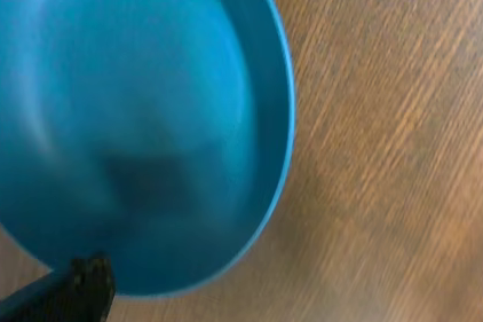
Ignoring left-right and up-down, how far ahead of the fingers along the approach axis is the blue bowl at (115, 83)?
Roughly 13.9 centimeters.

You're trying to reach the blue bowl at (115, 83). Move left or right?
Should be left.

